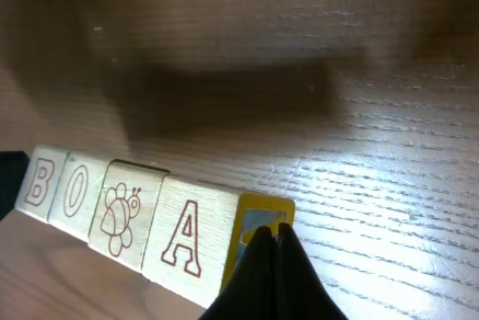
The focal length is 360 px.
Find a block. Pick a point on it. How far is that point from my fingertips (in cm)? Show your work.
Where the fingertips would meet: at (264, 255), depth ≈ 9.5 cm
Block: at (47, 159), depth ≈ 14.7 cm
Forward = object depth − fingertip depth = 14.7 − 9.5 = 5.2 cm
Right of the fingertips ≈ -9.0 cm
Down from the fingertips ≈ -2.0 cm
Total distance = √(forward² + right² + down²) = √(5.2² + (-9.0)² + (-2.0)²) = 10.6 cm
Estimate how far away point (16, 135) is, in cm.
23.9
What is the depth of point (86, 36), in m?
0.19
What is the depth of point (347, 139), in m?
0.14
